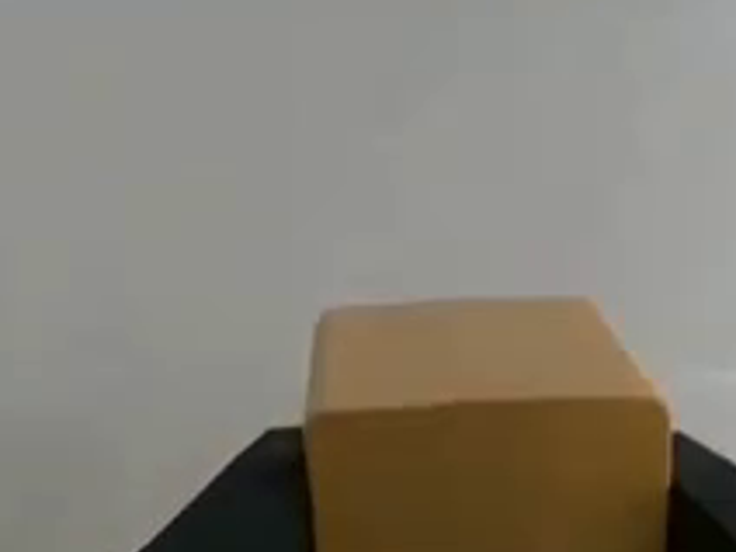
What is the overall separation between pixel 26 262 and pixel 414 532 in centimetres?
13.0

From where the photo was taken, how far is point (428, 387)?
0.303ft

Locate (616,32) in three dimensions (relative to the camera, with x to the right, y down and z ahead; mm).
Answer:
(55, -54, 251)

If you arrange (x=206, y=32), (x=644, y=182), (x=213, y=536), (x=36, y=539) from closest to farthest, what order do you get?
(x=213, y=536) → (x=36, y=539) → (x=206, y=32) → (x=644, y=182)

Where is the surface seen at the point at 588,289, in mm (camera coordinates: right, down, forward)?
(47, 3, 237)

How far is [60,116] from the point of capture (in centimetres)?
20.6

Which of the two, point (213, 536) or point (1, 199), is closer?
point (213, 536)

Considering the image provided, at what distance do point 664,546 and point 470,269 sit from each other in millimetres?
138

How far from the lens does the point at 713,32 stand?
26.0 centimetres

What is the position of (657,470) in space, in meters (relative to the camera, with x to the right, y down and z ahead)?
(0.023, 0.016, 0.089)

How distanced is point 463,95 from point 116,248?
7.9 centimetres

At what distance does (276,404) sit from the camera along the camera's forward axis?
21.1 cm

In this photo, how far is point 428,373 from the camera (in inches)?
3.83

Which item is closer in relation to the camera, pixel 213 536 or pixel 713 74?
pixel 213 536

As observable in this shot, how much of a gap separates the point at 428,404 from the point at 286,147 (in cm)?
13.8

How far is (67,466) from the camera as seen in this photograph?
19.6cm

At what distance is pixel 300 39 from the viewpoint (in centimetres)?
22.5

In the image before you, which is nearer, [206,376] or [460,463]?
[460,463]

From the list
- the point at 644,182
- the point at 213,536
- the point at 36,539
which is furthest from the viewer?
the point at 644,182

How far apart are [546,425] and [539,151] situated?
0.16m

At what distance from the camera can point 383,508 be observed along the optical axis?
3.51 inches

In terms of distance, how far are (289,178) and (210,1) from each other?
0.04m

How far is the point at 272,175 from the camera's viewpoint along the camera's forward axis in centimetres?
21.8
